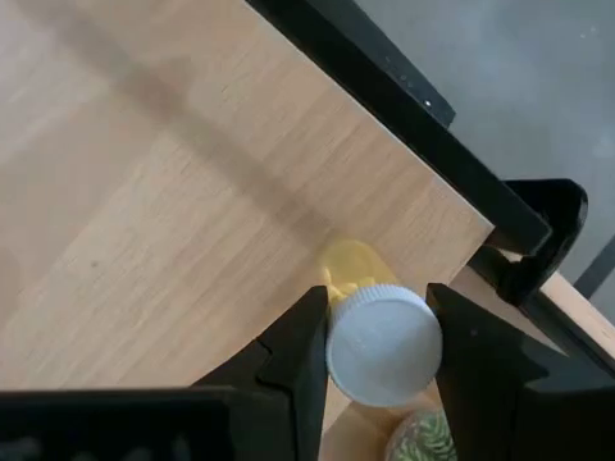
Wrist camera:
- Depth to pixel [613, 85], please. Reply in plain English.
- Roughly 109.0 cm from the viewpoint.
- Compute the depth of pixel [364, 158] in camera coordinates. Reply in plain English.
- Looks like 16.0 cm.
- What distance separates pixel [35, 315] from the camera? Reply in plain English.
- 15.2 cm.
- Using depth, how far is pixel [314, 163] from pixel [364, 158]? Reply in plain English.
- Estimated: 1.9 cm.
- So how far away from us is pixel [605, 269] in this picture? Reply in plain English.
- Around 114.3 cm.
